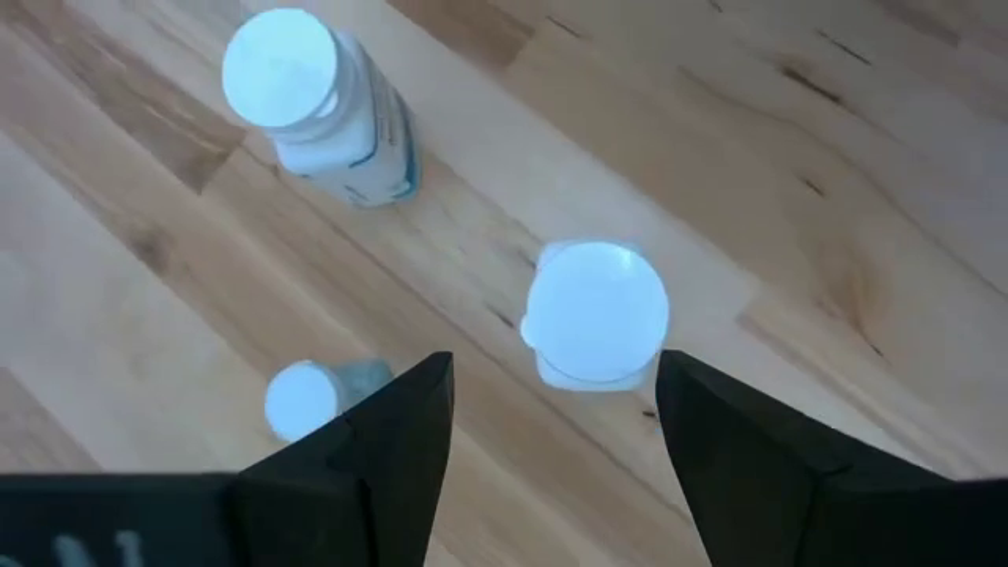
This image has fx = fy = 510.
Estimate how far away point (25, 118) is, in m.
0.271
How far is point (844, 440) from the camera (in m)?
0.068
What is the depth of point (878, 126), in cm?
21.4
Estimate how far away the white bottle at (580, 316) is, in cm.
13.7
